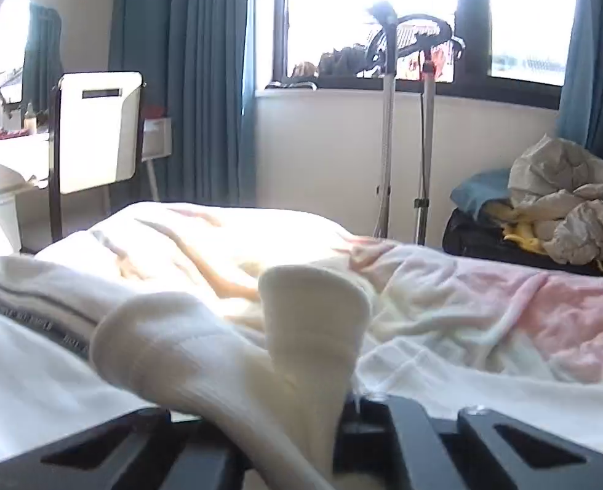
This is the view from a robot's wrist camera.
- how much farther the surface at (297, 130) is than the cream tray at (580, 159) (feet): No cream tray in this image
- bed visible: Yes
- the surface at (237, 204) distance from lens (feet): 6
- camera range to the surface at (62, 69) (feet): 5
